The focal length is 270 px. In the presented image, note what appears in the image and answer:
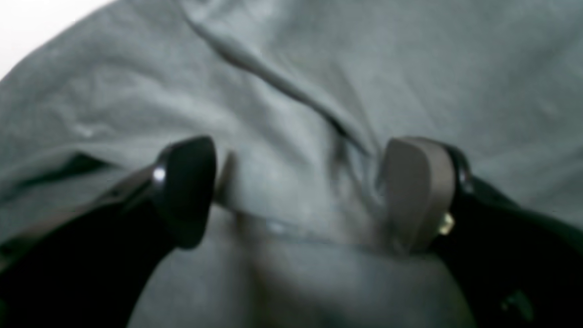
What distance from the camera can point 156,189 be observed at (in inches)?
2.97

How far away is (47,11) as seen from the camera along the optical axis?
175 mm

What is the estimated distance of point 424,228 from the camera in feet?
0.250

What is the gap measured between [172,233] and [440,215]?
0.078 m

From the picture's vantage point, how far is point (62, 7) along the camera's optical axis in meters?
0.170

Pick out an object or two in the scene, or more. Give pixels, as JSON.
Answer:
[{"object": "fabric", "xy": [377, 63]}]

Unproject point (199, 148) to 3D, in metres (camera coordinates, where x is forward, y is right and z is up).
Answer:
(0.096, -0.032, 0.005)

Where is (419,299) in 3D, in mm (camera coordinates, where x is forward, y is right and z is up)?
(122, 60, -63)

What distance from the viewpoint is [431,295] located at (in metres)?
0.120

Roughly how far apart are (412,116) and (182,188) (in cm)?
10.3

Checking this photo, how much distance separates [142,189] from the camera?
2.97 inches

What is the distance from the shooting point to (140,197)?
0.073 m

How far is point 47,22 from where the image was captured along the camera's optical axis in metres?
0.175
